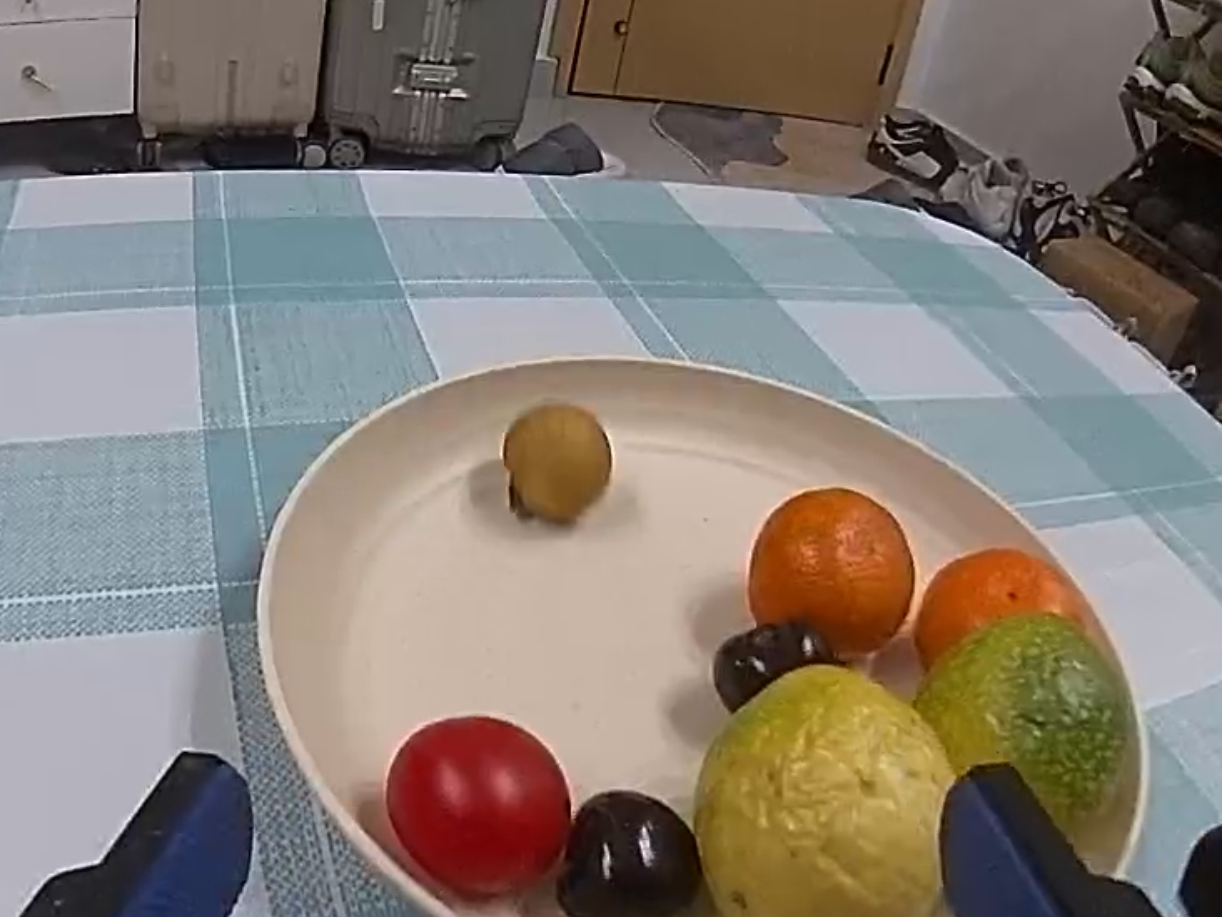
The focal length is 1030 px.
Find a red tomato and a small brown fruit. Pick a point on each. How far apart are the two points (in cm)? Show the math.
Red tomato: at (478, 789), depth ≈ 16.1 cm
Small brown fruit: at (561, 458), depth ≈ 24.9 cm
Gap in the image plane ≈ 5.7 cm
Depth gap = 24.9 − 16.1 = 8.8 cm
Straight-line distance = √(gap in the image plane² + depth gap²) = √(5.7² + 8.8²) = 10.5 cm
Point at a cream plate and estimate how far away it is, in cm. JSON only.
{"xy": [404, 593], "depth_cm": 22.9}
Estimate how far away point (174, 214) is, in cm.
37.5
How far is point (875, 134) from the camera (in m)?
2.20
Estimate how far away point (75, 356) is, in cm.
28.8
